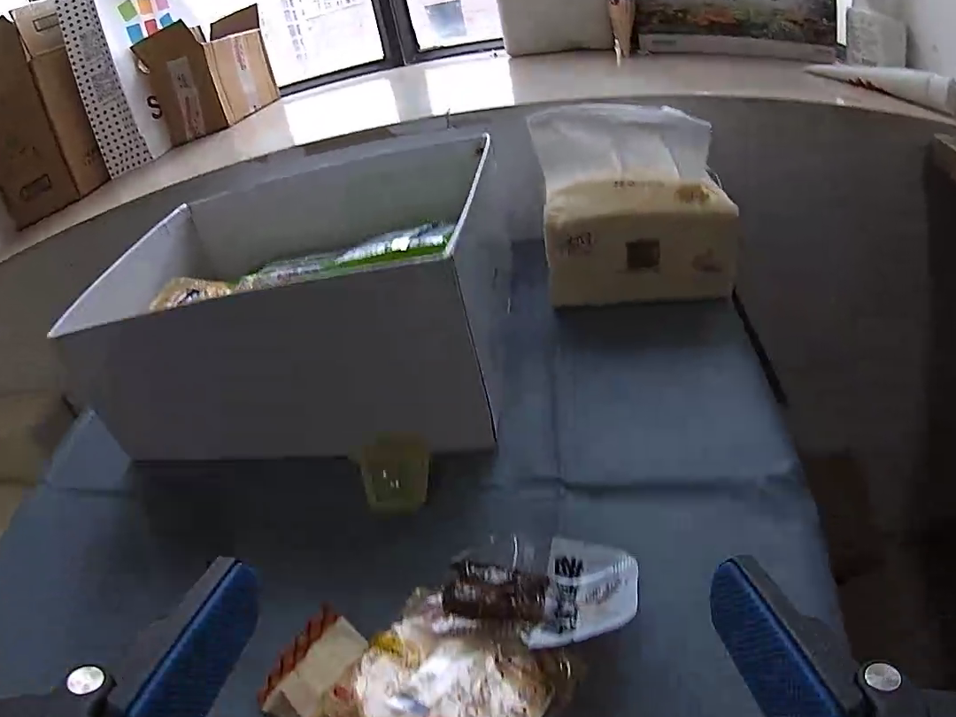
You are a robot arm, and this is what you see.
[request] How much jaw opening does the small yellowish cup require? [cm] Digits only.
[reply] 3.7
[request] How far does the camera sit from the tissue pack? [cm] Digits only.
[reply] 34.3
[request] What's the camera's distance to the blue counter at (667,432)? [cm] Digits only.
[reply] 28.8
[request] Depth-wise, which is further back, the orange-edged packet or the small yellowish cup?
[reply] small yellowish cup
[request] What distance separates the dark-filled wrapper from the camera? [cm] Digits only.
[reply] 21.3
